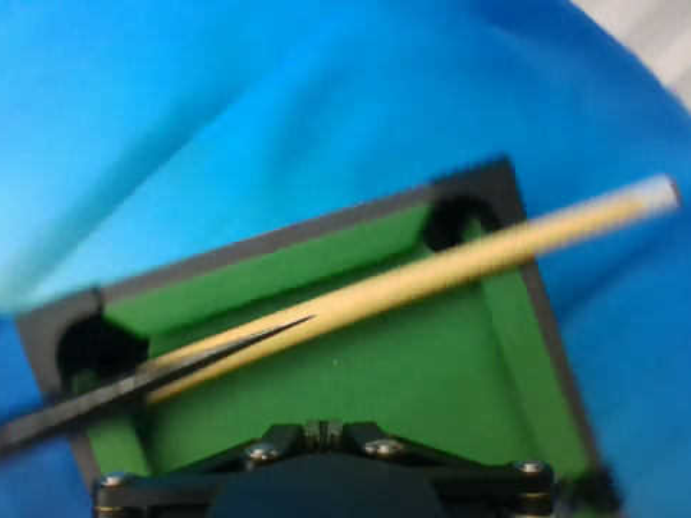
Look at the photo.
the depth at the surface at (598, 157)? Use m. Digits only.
0.376
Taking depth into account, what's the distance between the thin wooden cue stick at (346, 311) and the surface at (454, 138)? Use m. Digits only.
0.138
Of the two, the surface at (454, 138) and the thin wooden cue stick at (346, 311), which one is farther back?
surface at (454, 138)
